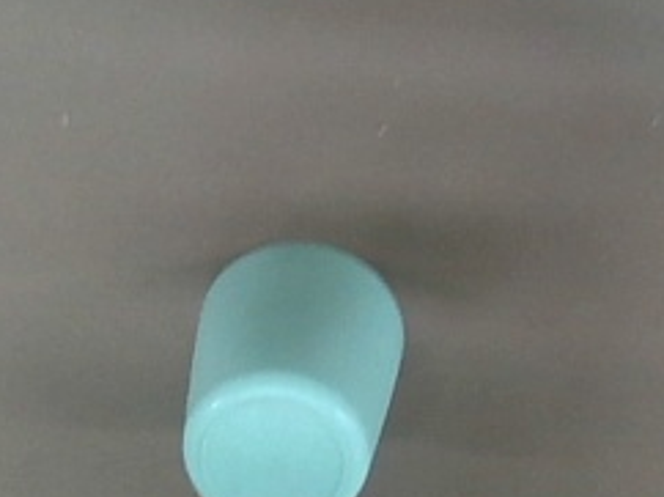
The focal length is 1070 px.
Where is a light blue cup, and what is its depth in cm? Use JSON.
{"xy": [297, 363], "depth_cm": 31.8}
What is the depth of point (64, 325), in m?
0.398
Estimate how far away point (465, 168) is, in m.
0.372
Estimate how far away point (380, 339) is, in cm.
36.5
